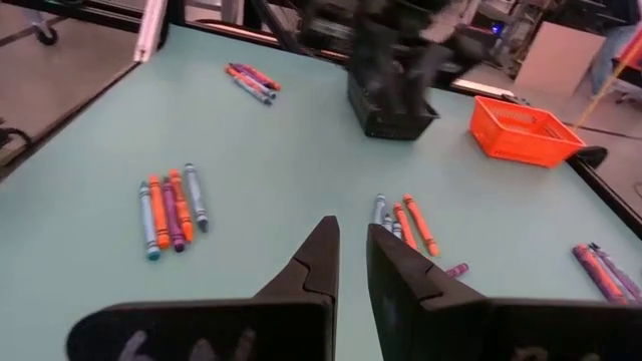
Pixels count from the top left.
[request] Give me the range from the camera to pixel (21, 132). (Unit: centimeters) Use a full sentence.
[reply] Pixel (21, 132) lies at roughly 31.4 centimeters from the camera.
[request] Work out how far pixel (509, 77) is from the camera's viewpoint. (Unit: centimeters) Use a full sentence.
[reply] Measured from the camera, pixel (509, 77) is 395.3 centimeters away.
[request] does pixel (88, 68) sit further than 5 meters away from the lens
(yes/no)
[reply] No.
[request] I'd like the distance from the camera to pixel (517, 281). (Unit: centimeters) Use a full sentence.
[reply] Seen from the camera, pixel (517, 281) lies at a depth of 33.9 centimeters.
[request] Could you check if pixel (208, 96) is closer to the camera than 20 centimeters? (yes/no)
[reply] No.
